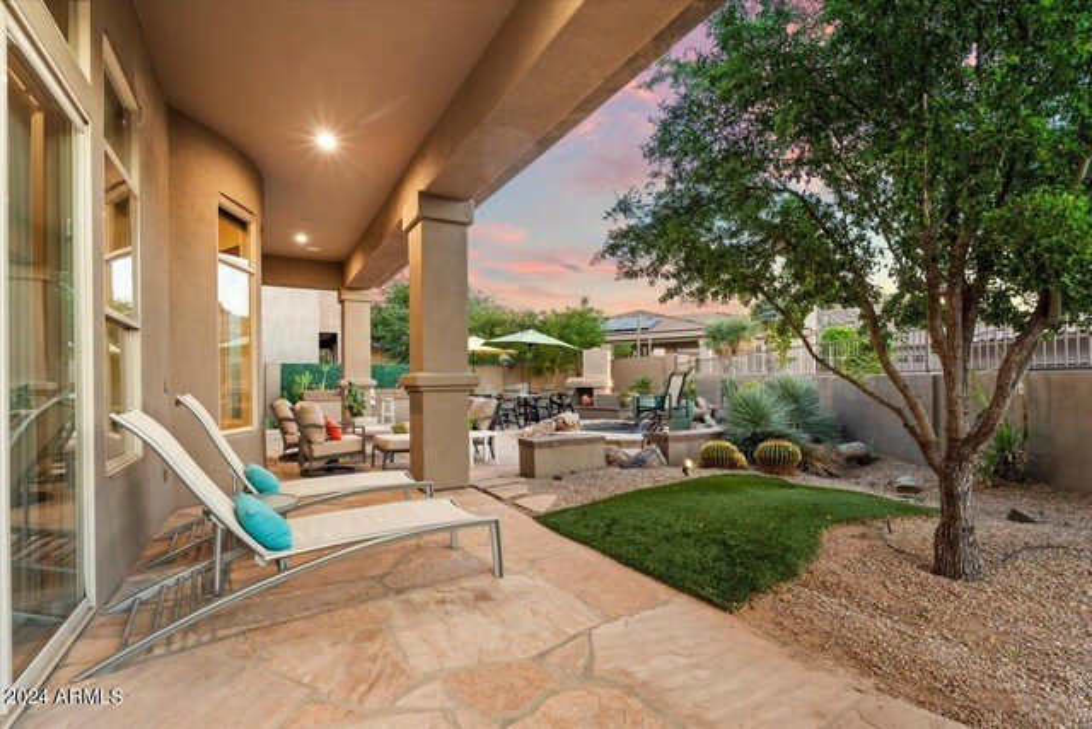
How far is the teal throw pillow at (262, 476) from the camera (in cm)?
355.6
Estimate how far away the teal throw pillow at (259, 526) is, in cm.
240.0
